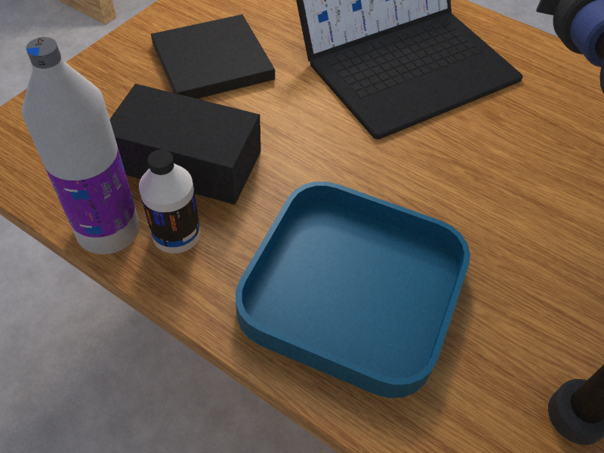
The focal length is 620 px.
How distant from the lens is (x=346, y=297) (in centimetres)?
81.8

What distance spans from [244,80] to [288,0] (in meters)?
0.266

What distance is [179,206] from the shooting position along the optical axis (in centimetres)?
77.8

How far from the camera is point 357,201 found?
0.882m

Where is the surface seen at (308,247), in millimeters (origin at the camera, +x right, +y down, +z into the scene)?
(9, 29, 863)

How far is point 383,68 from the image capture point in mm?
1082

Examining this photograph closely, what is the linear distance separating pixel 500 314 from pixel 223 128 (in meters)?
0.458

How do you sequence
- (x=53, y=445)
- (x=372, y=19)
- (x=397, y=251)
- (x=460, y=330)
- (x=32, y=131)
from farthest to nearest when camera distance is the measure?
(x=53, y=445) > (x=372, y=19) > (x=397, y=251) > (x=460, y=330) > (x=32, y=131)

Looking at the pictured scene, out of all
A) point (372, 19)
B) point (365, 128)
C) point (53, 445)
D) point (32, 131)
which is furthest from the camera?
point (53, 445)

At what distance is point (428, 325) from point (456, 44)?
1.902ft

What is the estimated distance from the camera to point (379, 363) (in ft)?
2.508

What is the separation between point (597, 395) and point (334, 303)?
32.2cm

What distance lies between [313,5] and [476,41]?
0.314 meters

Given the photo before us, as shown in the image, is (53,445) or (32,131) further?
(53,445)

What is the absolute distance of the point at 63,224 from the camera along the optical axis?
874 millimetres

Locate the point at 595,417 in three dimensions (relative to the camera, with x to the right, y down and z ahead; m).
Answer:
(0.324, 0.212, 0.684)

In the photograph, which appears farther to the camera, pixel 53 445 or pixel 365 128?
pixel 53 445

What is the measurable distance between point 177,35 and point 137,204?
36.5 centimetres

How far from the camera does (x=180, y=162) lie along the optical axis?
2.844ft

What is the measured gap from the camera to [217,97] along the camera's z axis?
1042 millimetres

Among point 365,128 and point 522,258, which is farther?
point 365,128

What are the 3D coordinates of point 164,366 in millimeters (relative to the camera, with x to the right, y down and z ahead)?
(-310, 315, 1392)

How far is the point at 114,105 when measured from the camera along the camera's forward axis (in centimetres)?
102.1
